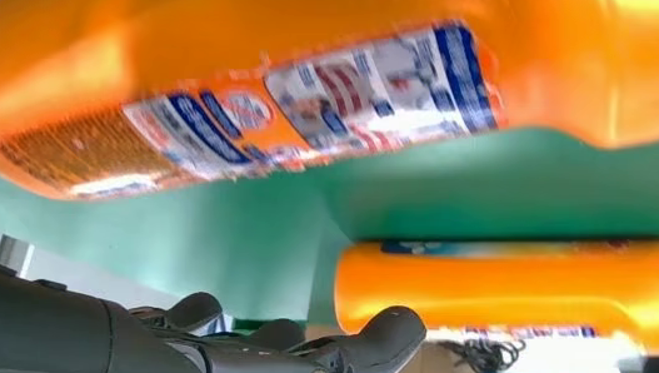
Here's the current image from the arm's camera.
**Question:** From the camera, how far is the spot at (649, 309)? Roughly is fine.
**Answer:** Close to 0.33 m.

**Question:** From the camera, how far is the spot at (610, 293)? Roughly is fine.
**Answer:** Close to 0.34 m.

**Question:** From the camera, how far is the spot at (413, 283)? Roughly is fine.
**Answer:** Close to 0.38 m.

**Question:** From the camera, how far is the spot at (442, 304)? Roughly is fine.
**Answer:** Close to 0.38 m.

**Question:** From the camera, how far is the spot at (538, 318)? Roughly is fine.
**Answer:** Close to 0.36 m.

**Question:** From the camera, how far is the spot at (444, 265)? Roughly is fine.
**Answer:** Close to 0.38 m.

**Question:** Next, the distance between the spot at (610, 293) and the spot at (413, 283). Roughly is fine.
**Answer:** My estimate is 0.12 m.

